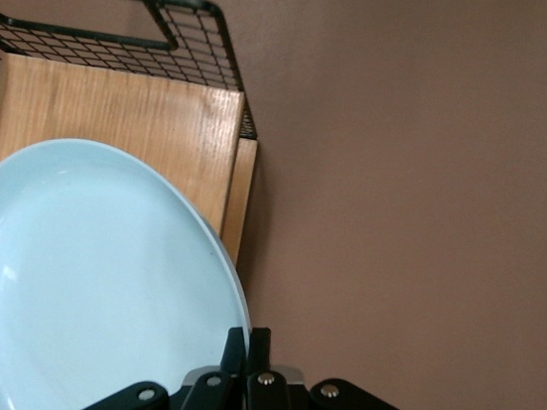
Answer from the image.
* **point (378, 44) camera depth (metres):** 0.40
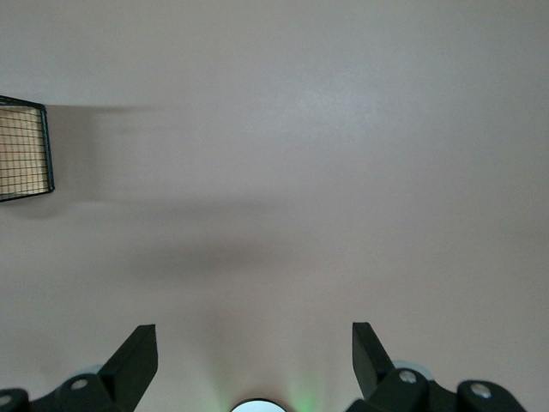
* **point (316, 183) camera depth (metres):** 0.61
